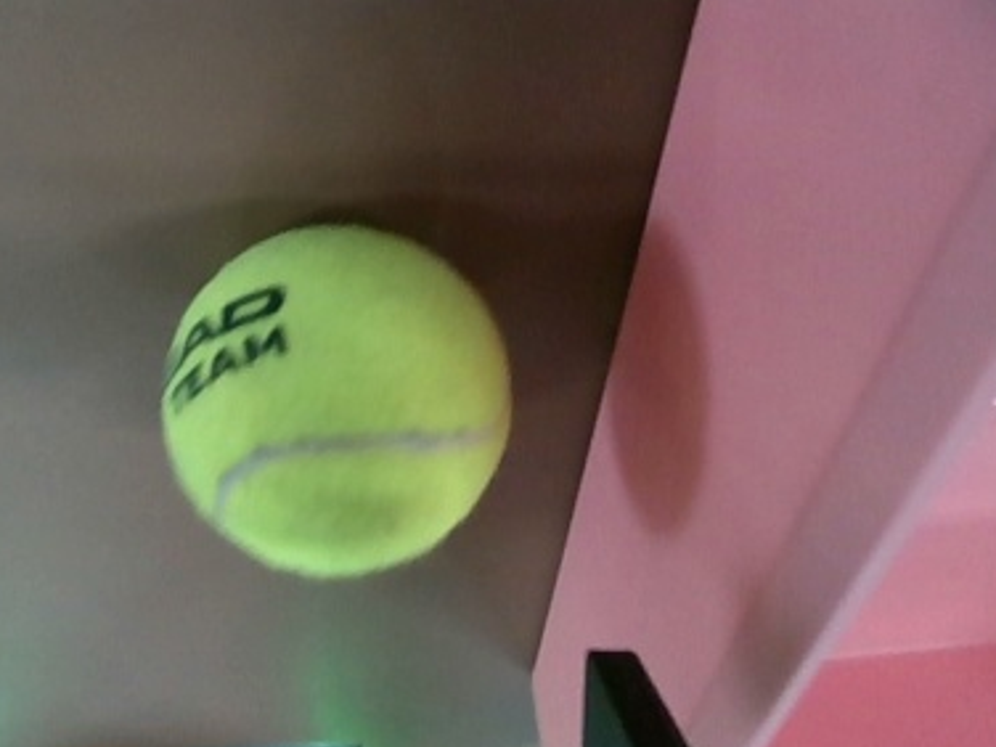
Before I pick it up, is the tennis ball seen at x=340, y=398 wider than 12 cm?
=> No.
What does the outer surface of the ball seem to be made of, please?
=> Fuzzy felt, it seems.
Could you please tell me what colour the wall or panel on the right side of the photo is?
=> It is pink.
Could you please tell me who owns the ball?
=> Sorry, I can't tell from the photo.
